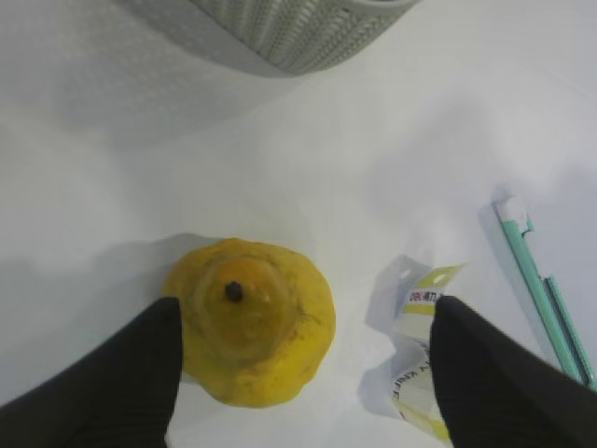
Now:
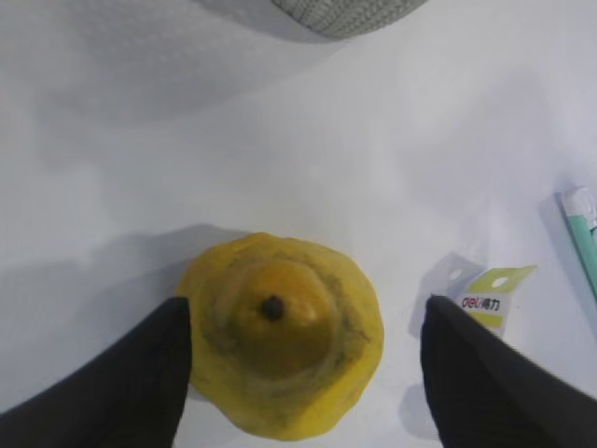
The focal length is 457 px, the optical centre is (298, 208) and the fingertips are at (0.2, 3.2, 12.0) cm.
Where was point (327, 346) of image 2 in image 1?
[279, 323]
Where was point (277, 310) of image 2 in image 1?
[237, 293]
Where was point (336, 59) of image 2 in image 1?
[299, 91]
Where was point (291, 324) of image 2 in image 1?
[249, 304]
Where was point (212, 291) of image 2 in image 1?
[191, 285]
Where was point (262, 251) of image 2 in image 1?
[232, 252]
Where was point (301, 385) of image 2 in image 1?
[261, 355]
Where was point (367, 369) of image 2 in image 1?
[318, 346]
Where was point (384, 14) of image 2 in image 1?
[340, 51]
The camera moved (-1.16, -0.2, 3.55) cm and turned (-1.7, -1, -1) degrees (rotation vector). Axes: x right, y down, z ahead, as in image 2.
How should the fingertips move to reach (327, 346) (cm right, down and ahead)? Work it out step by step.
Same point in image 1: (279, 323)
Lens distortion: small
With the camera's turn undone = (279, 323) rotated by (1.7, 1, 1) degrees = (285, 308)
Disparity in x = 285 - 327 = -42 px
Pixels from centre = 285 - 298 = -13 px
Depth = (focal length * move right - pixels from centre * move ahead) / disparity = (457 * (-1.16) - (-13) * 3.55) / (-42) = (-530.12 - (-46.15)) / (-42) = -483.97 / (-42) = 11.5 cm
Right of the camera = (x - centre x) * depth / focal length = (327 - 298) * 11.5 / 457 = 0.7 cm
Down from the camera = (y - centre y) * depth / focal length = (346 - 208) * 11.5 / 457 = 3.5 cm
From the fingertips = (right, down, depth) - fingertips = (0.7, 3.5, 11.5) - (0.2, 3.2, 12.0) = (0.5, 0.3, -0.5) cm
Between the fingers? yes
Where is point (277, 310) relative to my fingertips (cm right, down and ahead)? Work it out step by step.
Same point in image 1: (237, 293)
Lens distortion: small
With the camera's turn undone = (237, 293) rotated by (1.7, 1, 1) degrees = (244, 278)
Disparity in x = 244 - 277 = -33 px
Pixels from centre = 244 - 298 = -54 px
Depth = (focal length * move right - pixels from centre * move ahead) / disparity = (457 * (-1.16) - (-54) * 3.55) / (-33) = (-530.12 - (-191.7)) / (-33) = -338.42 / (-33) = 10.3 cm
Right of the camera = (x - centre x) * depth / focal length = (277 - 298) * 10.3 / 457 = -0.5 cm
Down from the camera = (y - centre y) * depth / focal length = (310 - 208) * 10.3 / 457 = 2.3 cm
From the fingertips = (right, down, depth) - fingertips = (-0.5, 2.3, 10.3) - (0.2, 3.2, 12.0) = (-0.7, -0.9, -1.7) cm
Between the fingers? maybe
